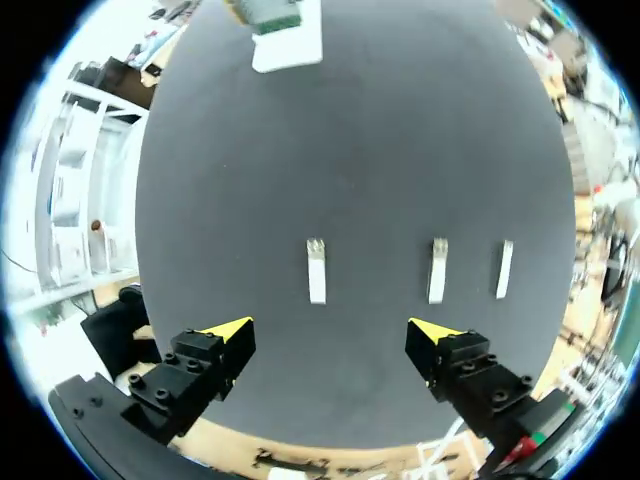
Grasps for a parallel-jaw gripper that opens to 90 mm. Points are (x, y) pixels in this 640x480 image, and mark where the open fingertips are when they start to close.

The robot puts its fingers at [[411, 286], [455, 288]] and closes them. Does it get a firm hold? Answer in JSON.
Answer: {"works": true}

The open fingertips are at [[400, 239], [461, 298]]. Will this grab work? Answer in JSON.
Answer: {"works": false, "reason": "slips"}

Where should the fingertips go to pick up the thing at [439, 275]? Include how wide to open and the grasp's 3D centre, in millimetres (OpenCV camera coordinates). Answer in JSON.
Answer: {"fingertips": [[418, 271], [452, 270]], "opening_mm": 35, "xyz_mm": [98, 24, 176]}

